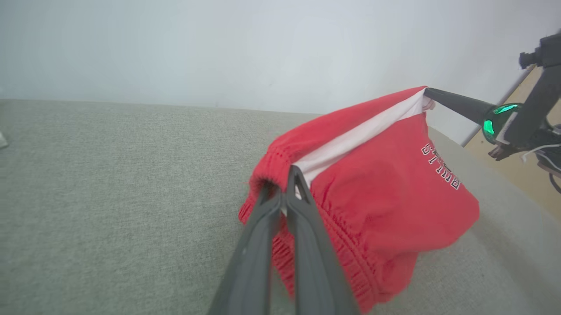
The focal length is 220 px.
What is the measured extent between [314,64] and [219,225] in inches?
18.14

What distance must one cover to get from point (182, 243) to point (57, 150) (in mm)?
147

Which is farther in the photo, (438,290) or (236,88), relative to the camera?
(236,88)

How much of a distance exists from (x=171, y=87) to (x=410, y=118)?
0.418m

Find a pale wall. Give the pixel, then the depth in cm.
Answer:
(219, 52), 41.7 cm

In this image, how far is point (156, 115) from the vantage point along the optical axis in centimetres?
27.1

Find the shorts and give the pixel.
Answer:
[386,192]

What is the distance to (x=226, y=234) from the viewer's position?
158mm

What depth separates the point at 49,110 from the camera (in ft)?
0.725

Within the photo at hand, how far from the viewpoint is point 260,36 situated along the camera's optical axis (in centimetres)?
43.0

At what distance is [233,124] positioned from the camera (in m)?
0.297

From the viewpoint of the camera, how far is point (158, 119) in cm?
26.1

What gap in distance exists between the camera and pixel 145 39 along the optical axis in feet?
1.170

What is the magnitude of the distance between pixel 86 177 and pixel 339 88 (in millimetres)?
567

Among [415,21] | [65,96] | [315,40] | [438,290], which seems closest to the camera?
[438,290]

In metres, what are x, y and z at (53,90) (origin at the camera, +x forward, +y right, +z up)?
(0.344, -0.389, 0.104)

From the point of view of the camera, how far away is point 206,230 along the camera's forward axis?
0.514ft

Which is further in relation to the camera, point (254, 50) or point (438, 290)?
point (254, 50)

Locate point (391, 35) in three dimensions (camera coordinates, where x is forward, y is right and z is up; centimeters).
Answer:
(55.4, 28.7, 30.6)
